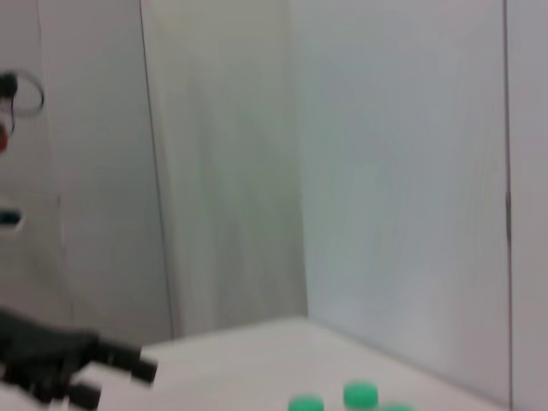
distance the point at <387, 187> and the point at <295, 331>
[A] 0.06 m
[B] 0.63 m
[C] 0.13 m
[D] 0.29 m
[D]
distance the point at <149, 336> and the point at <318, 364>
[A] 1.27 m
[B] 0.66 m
[A]
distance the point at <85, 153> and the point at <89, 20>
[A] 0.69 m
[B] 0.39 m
[B]
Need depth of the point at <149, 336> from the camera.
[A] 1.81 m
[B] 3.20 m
[A]
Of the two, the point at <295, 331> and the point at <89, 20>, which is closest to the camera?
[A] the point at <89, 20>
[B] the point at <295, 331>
[B]
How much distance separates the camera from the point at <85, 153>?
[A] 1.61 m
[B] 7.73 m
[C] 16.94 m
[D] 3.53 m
[A]
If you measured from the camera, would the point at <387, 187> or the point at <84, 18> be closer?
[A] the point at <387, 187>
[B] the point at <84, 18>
[A]
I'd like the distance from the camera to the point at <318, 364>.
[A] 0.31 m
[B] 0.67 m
[B]
